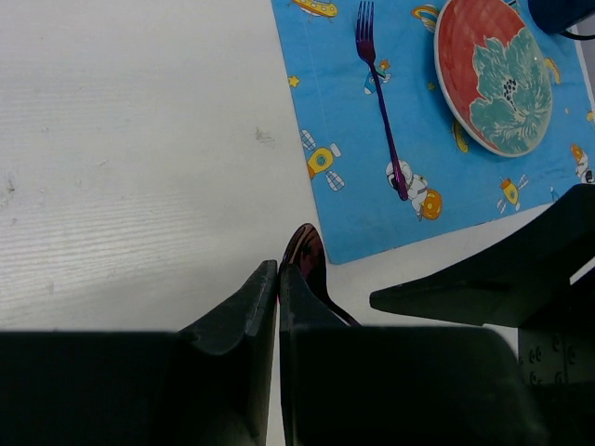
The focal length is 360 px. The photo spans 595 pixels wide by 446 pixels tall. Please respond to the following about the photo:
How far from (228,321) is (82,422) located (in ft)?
0.183

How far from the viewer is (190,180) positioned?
0.962 ft

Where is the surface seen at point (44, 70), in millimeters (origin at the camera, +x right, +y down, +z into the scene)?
(-179, -114, 257)

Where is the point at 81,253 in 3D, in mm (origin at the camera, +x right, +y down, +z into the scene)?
(-150, 17, 254)

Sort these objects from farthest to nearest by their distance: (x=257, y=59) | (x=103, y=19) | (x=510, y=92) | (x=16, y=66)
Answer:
(x=510, y=92) → (x=257, y=59) → (x=103, y=19) → (x=16, y=66)

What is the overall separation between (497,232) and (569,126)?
9.90 inches

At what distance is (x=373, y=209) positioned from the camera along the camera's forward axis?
369 mm

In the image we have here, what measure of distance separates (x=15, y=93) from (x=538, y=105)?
0.583 meters

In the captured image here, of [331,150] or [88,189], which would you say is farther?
[331,150]

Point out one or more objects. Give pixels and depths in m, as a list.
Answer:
- fork (383, 111): 0.387 m
- blue mat (325, 84): 0.361 m
- plate (493, 75): 0.470 m

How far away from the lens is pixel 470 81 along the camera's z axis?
0.447 m

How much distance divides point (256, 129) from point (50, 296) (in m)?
0.204

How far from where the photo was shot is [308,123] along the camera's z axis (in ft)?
1.140

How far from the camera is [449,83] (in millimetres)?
415

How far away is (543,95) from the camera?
491 millimetres

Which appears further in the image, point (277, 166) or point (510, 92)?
point (510, 92)

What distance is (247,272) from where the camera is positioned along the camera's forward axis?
30.5cm

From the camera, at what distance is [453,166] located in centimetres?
42.6
